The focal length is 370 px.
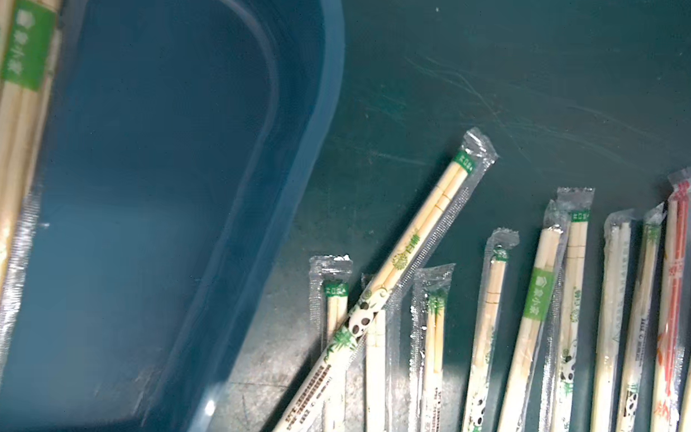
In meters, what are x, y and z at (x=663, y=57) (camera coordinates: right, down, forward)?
(0.175, -0.081, 0.198)

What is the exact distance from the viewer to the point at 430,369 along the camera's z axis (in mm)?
202

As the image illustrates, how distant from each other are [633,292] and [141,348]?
276mm

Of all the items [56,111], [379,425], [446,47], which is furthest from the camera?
[379,425]

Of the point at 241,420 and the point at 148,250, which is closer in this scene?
the point at 148,250

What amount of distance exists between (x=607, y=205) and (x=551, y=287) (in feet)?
0.181

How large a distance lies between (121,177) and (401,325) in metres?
0.145

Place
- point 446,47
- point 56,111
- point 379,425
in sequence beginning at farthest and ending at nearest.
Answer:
point 379,425, point 446,47, point 56,111

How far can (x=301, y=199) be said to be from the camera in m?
0.176

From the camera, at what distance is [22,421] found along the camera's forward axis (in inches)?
6.61

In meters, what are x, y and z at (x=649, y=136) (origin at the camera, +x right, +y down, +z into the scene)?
(0.173, -0.042, 0.205)

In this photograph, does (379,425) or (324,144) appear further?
(379,425)

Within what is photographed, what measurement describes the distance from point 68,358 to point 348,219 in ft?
0.441

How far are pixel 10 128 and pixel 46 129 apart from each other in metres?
0.010

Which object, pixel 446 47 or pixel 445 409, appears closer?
pixel 446 47

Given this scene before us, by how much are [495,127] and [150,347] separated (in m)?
0.191

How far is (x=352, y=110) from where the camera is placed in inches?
6.82

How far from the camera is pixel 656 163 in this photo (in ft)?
0.685

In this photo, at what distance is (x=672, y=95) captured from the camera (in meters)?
0.203

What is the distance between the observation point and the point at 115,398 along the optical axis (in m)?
0.174

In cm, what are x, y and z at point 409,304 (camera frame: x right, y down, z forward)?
(3.4, 4.4, 19.4)

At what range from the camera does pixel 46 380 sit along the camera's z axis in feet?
0.548

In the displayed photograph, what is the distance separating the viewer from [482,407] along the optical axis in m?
0.211
